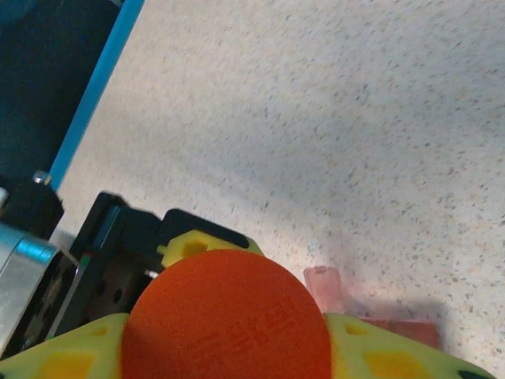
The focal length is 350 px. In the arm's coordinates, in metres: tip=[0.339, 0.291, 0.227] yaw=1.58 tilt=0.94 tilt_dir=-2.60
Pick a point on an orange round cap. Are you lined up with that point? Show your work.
Orange round cap: at (226, 336)
Spot straight below the gripper: (385, 323)
Gap right in the image ≈ 0.013 m, ignoring height (the point only appears left of the landing spot because of the viewpoint)
Gap up in the image ≈ 0.001 m
Image right, in the arm's axes = (cos(yaw), sin(yaw)) = (cos(1.58), sin(1.58)) = (-0.009, 1.000)
Image up, in the arm's axes = (-sin(yaw), cos(yaw)) = (-1.000, -0.009)
Move = gap right × image right + gap up × image up = 0.013 × (-0.009, 1.000) + 0.001 × (-1.000, -0.009) = (-0.001, 0.013) m
Goal = tip + move = (0.339, 0.291) + (-0.001, 0.013) = (0.338, 0.304) m
Length of the move = √((-0.001)² + 0.013²) = 0.013 m
Lined up (within 0.02 m)? 0.013 < 0.02, so yes
